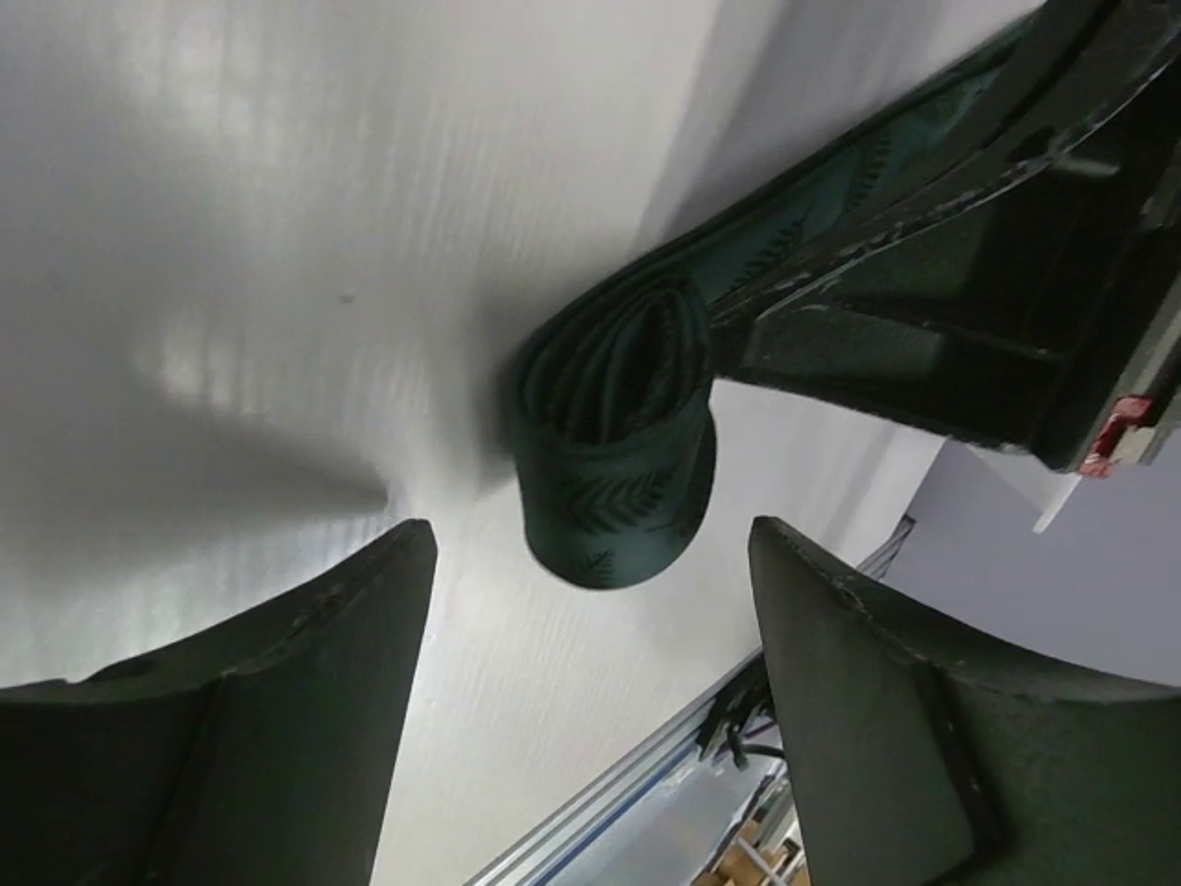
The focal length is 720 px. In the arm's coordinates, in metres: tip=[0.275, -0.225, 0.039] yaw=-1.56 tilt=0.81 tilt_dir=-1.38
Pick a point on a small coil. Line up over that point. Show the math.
Small coil: pixel (619, 443)
Where the gripper would land: (584, 525)
Error right in the image: about 0.009 m
Error up in the image: about 0.018 m
Image right, in the arm's axes = (cos(yaw), sin(yaw)) = (cos(-1.56), sin(-1.56)) = (0.011, -1.000)
Image up, in the arm's axes = (-sin(yaw), cos(yaw)) = (1.000, 0.011)
Move = error right * image right + error up * image up = 0.009 * (0.011, -1.000) + 0.018 * (1.000, 0.011) = (0.018, -0.009) m
Goal = tip + move = (0.275, -0.225) + (0.018, -0.009) = (0.293, -0.234) m
Length of the move = sqrt(0.018^2 + (-0.009)^2) = 0.02012 m
Already lined up (within 0.02 m)? 0.02012 >= 0.02, so no
